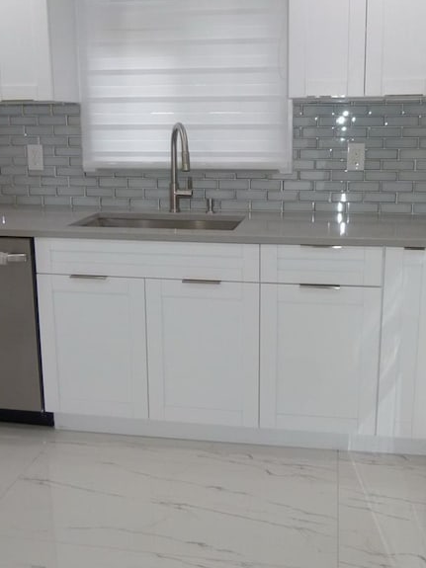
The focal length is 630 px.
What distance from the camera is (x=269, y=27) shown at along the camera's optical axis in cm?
279

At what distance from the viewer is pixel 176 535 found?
83.5 inches

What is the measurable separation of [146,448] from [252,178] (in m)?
1.30

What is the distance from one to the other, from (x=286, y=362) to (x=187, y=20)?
5.30ft

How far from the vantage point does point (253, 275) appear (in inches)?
96.6

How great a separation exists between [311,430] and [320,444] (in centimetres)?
10

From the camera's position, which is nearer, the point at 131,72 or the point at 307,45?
the point at 307,45

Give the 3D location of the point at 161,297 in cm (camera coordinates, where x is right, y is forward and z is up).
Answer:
(-21, 257, -5)

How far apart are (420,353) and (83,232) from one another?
4.59 feet

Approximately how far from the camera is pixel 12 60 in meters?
2.74

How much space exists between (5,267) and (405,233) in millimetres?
1621

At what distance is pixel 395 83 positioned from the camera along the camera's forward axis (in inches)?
96.2

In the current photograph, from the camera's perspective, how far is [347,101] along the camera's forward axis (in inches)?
109

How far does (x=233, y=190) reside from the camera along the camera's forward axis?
2988 mm

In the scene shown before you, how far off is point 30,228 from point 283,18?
144 centimetres

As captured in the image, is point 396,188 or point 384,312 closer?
point 384,312

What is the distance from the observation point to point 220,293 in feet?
8.23

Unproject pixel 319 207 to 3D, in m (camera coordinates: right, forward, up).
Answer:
(0.50, 2.91, 0.35)

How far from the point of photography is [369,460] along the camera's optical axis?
2526 mm

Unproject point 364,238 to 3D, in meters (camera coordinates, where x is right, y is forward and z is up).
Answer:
(0.56, 2.33, 0.17)

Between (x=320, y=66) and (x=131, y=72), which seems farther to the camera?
(x=131, y=72)
